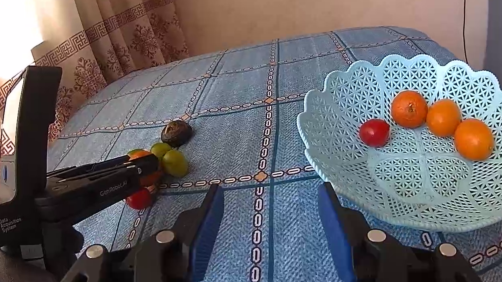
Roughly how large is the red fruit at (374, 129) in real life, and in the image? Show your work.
True size ≈ 2.6 cm
Edges: (374, 118), (374, 147)
Apparent size = 147 - 118 = 29 px
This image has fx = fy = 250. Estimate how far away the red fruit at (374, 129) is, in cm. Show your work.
Distance from the camera = focal length * true size / apparent size = 250 * 2.6 / 29 = 22.4 cm
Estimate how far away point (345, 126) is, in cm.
23.1
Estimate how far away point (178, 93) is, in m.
0.411
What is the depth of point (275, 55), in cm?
46.8
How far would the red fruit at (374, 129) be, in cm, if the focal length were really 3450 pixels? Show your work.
Distance from the camera = focal length * true size / apparent size = 3450 * 2.6 / 29 = 309.3 cm
